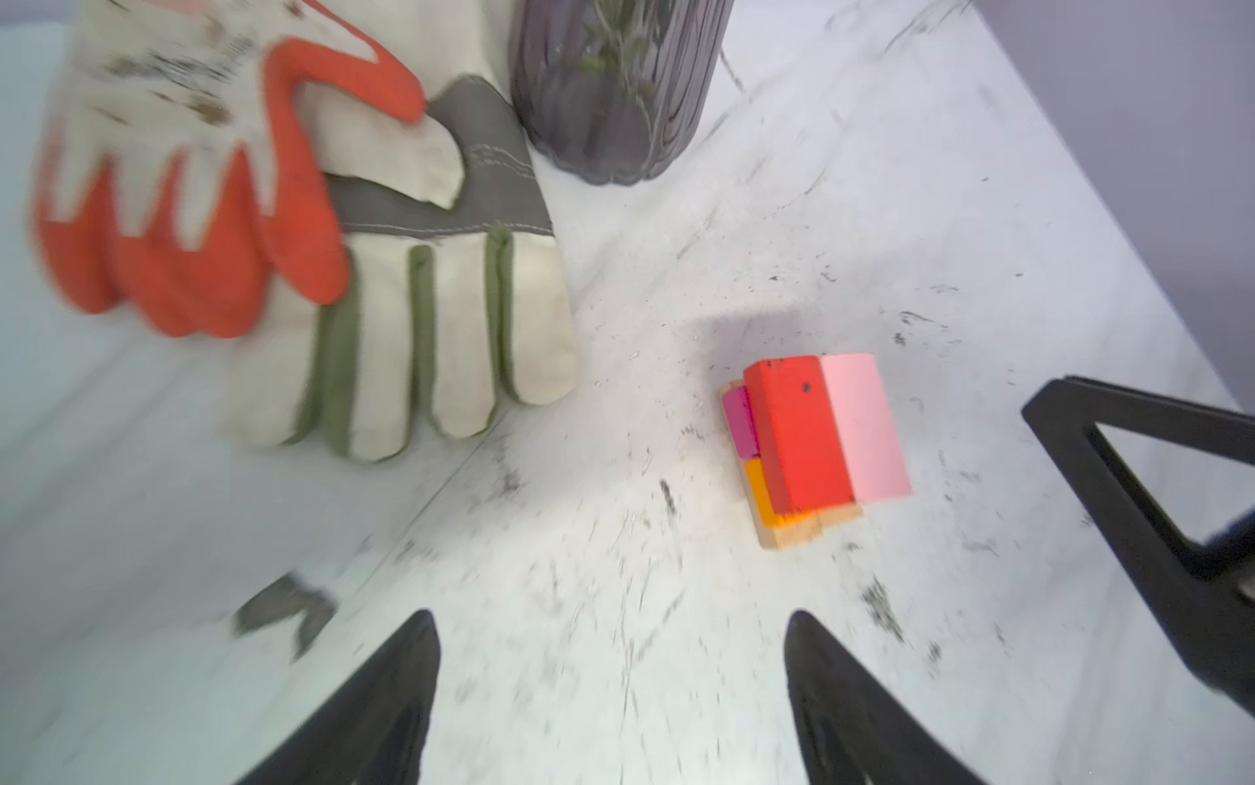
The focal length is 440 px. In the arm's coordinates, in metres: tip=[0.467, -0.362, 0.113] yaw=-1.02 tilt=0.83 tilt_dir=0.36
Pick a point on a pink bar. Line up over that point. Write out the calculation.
Pink bar: at (864, 430)
Spot straight below the gripper: (563, 601)
Gap right in the picture: about 0.121 m
Gap up in the picture: about 0.063 m
Picture right, in the arm's axes = (cos(yaw), sin(yaw)) = (cos(-1.02), sin(-1.02)) = (0.523, -0.852)
Picture up, in the arm's axes = (-sin(yaw), cos(yaw)) = (0.852, 0.523)
Move = gap right * picture right + gap up * picture up = 0.121 * (0.523, -0.852) + 0.063 * (0.852, 0.523) = (0.117, -0.070) m
New position = tip + move = (0.467, -0.362) + (0.117, -0.070) = (0.584, -0.432) m
Distance to move = sqrt(0.117^2 + (-0.070)^2) = 0.136 m
Lined up to begin with (within 0.02 m)? 0.136 >= 0.02, so no
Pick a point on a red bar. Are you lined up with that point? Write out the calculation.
Red bar: at (799, 436)
Spot straight below the gripper: (563, 601)
Gap right in the picture: about 0.089 m
Gap up in the picture: about 0.058 m
Picture right, in the arm's axes = (cos(yaw), sin(yaw)) = (cos(-1.02), sin(-1.02)) = (0.523, -0.852)
Picture up, in the arm's axes = (-sin(yaw), cos(yaw)) = (0.852, 0.523)
Move = gap right * picture right + gap up * picture up = 0.089 * (0.523, -0.852) + 0.058 * (0.852, 0.523) = (0.096, -0.045) m
New position = tip + move = (0.467, -0.362) + (0.096, -0.045) = (0.563, -0.407) m
Distance to move = sqrt(0.096^2 + (-0.045)^2) = 0.106 m
Lined up (within 0.02 m)? 0.106 >= 0.02, so no
